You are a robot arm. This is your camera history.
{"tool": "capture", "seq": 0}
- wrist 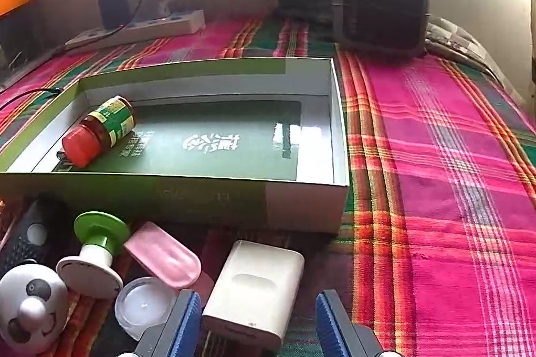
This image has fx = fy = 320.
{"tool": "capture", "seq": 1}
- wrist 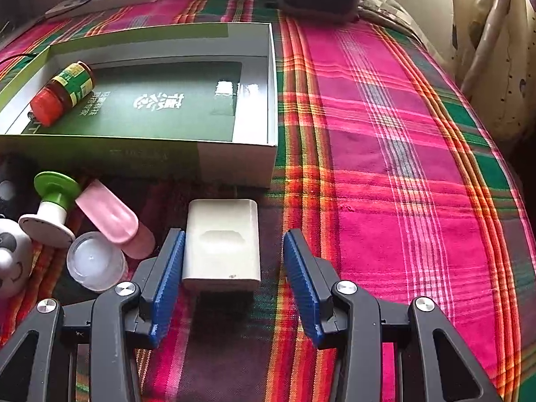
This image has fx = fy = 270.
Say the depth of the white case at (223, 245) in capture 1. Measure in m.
0.108
